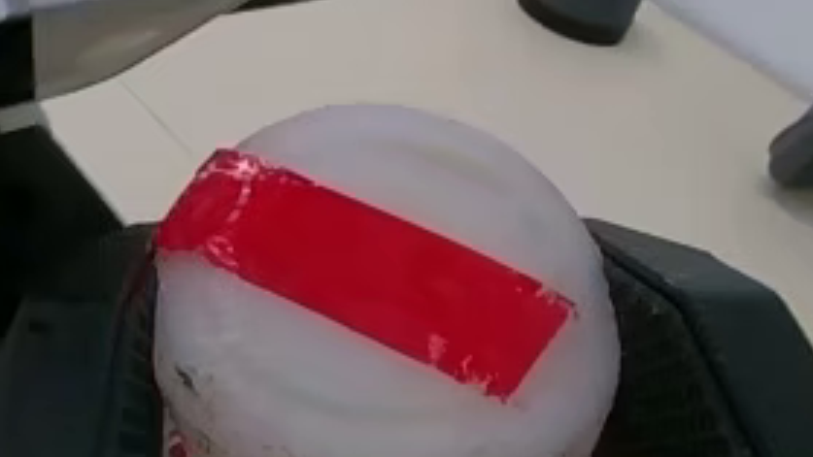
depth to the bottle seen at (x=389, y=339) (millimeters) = 80
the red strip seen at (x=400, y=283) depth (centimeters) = 8
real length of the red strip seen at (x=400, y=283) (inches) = 1
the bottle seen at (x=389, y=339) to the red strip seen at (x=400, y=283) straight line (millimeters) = 4
